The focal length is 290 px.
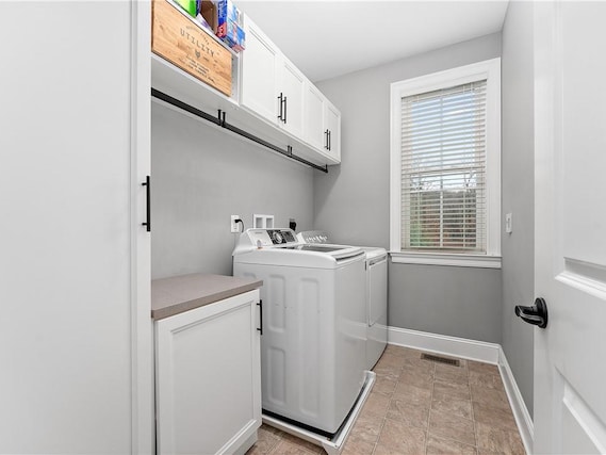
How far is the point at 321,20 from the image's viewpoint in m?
2.23

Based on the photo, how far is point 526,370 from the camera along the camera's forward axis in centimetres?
165

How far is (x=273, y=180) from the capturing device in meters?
2.52

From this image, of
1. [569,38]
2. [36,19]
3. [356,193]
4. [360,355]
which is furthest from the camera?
[356,193]

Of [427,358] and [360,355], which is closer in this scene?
[360,355]

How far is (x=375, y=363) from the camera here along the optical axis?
2438mm

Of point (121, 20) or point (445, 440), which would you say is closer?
point (121, 20)

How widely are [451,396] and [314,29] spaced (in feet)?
9.58

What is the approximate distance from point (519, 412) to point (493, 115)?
7.13ft

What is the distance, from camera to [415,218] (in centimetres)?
283

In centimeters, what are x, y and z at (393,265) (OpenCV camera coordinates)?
(89, 38, 288)

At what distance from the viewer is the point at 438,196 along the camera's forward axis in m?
2.74

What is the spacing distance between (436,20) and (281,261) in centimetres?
224

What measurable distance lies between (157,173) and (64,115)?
0.88 metres

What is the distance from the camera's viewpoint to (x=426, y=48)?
8.76 ft

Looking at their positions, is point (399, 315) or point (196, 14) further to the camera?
point (399, 315)

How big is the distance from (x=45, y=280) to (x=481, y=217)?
2.90 m

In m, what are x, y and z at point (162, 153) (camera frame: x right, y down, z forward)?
(-0.79, -0.41, 1.58)

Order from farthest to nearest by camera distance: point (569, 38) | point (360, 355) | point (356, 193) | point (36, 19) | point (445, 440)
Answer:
point (356, 193) → point (360, 355) → point (445, 440) → point (36, 19) → point (569, 38)

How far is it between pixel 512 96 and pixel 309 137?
56.6 inches

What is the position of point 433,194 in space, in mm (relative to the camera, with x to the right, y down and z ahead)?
(1223, -311, 2759)

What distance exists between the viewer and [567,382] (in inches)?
21.5

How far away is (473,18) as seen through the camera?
2.30 meters
